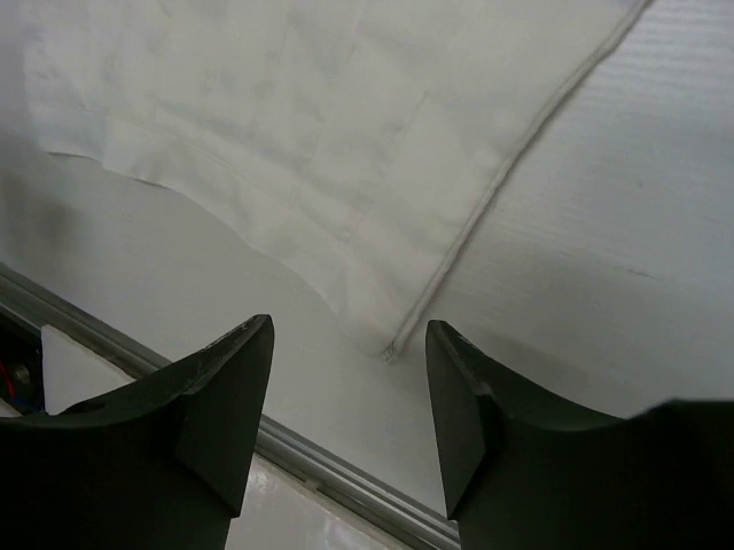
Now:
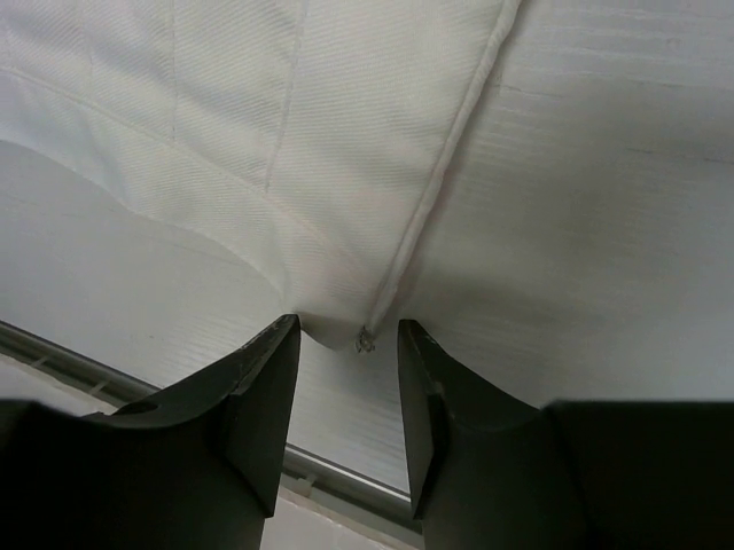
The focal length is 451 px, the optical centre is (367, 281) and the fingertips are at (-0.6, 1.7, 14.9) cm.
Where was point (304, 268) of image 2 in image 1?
[361, 299]
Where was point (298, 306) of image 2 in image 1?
[350, 325]
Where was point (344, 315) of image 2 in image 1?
[381, 332]
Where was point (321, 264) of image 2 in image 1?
[374, 297]
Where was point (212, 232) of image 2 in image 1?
[299, 268]
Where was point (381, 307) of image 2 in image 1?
[408, 328]
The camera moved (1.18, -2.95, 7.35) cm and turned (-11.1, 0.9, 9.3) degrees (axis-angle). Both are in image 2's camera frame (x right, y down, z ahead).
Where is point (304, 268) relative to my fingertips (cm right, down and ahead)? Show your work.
Match in image 1: (361, 299)
Lens distortion: small
Without the rotation = (361, 299) rotated by (11.1, -0.9, -9.3) degrees = (350, 213)
Shift in y = 213 − 268 = -55 px
Pixels from centre = 213 − 281 = -68 px
Depth = (focal length × move down − pixels from centre × move ahead) / shift = (451 × (-2.95) − (-68) × 7.35) / (-55) = (-1330.45 − (-499.8)) / (-55) = -830.65 / (-55) = 15.1 cm
Right of the camera = (x − centre x) × depth / focal length = (304 − 367) × 15.1 / 451 = -2.1 cm
Down from the camera = (y − centre y) × depth / focal length = (268 − 281) × 15.1 / 451 = -0.4 cm
Offset = (right, down, depth) − fingertips = (-2.1, -0.4, 15.1) − (-0.6, 1.7, 14.9) = (-1.5, -2.1, 0.2) cm
Would the fingertips close on that exact spot? no
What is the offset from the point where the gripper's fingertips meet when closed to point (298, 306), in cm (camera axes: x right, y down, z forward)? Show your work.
Match in image 1: (350, 325)
Lens distortion: small
Without the rotation = (350, 325) rotated by (11.1, -0.9, -9.3) degrees = (343, 240)
Shift in y = 240 − 306 = -66 px
Pixels from centre = 240 − 281 = -41 px
Depth = (focal length × move down − pixels from centre × move ahead) / shift = (451 × (-2.95) − (-41) × 7.35) / (-66) = (-1330.45 − (-301.35)) / (-66) = -1029.1 / (-66) = 15.6 cm
Right of the camera = (x − centre x) × depth / focal length = (298 − 367) × 15.6 / 451 = -2.4 cm
Down from the camera = (y − centre y) × depth / focal length = (306 − 281) × 15.6 / 451 = 0.9 cm
Offset = (right, down, depth) − fingertips = (-2.4, 0.9, 15.6) − (-0.6, 1.7, 14.9) = (-1.8, -0.8, 0.7) cm
Would the fingertips close on that exact spot? maybe
